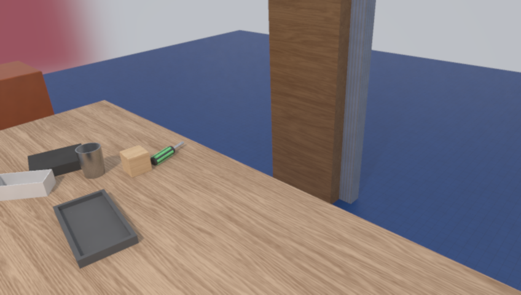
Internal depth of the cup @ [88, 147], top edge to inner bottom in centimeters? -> 5.6 centimetres
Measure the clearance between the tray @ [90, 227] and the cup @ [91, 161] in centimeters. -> 8.0 centimetres
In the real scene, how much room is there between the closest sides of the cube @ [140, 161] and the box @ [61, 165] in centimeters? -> 8.5 centimetres
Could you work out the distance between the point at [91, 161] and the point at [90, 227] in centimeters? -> 18.9 centimetres
